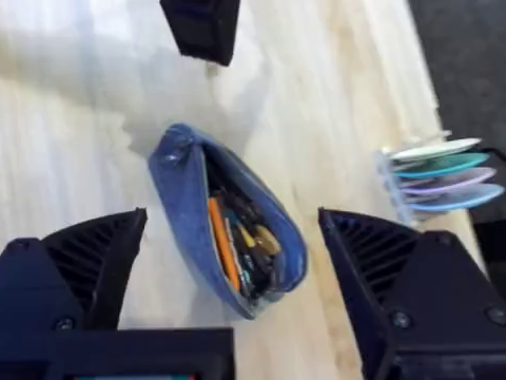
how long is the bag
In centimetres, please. 22.8 centimetres end to end.
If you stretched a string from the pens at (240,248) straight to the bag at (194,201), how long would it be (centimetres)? I get 8.9 centimetres.
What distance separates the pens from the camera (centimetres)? It's about 45.7 centimetres away.
